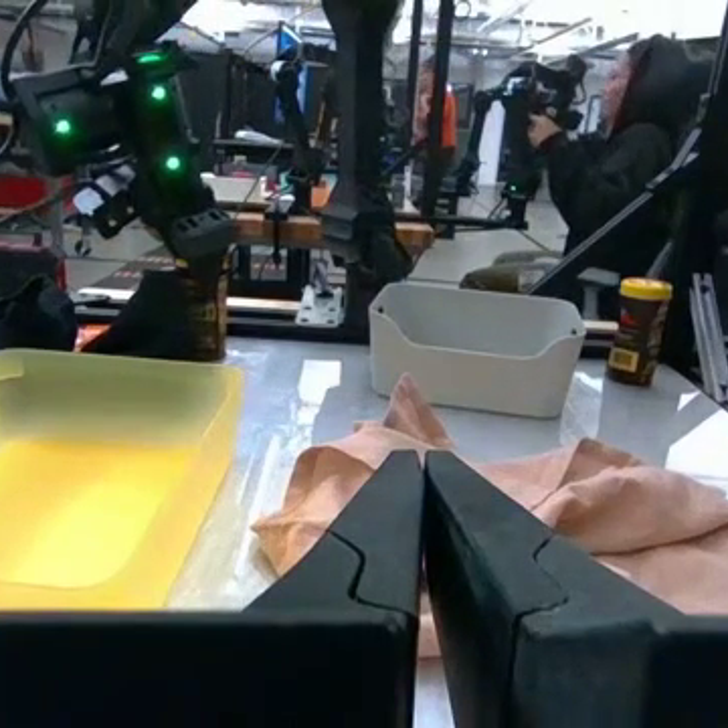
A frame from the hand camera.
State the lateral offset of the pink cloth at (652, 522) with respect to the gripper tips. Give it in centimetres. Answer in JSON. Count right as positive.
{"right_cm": 16.8}

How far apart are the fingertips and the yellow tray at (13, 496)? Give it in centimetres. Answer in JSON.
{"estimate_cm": 40.0}

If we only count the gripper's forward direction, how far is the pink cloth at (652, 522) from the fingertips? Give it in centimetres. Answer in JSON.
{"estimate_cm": 25.6}

